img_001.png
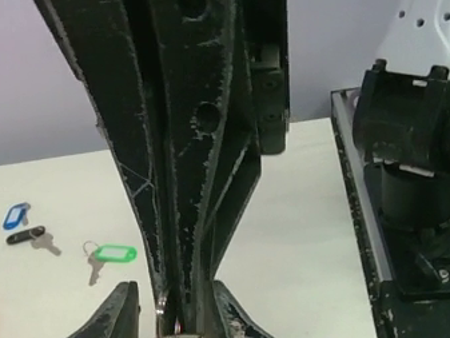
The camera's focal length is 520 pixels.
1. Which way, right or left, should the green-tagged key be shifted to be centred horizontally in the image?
right
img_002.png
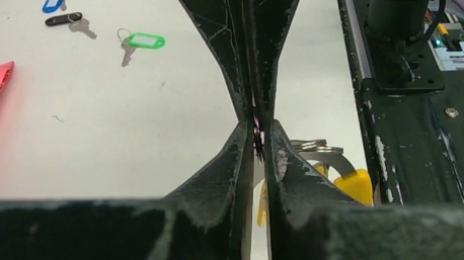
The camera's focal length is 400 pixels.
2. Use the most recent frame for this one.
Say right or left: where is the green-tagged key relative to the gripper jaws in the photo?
left
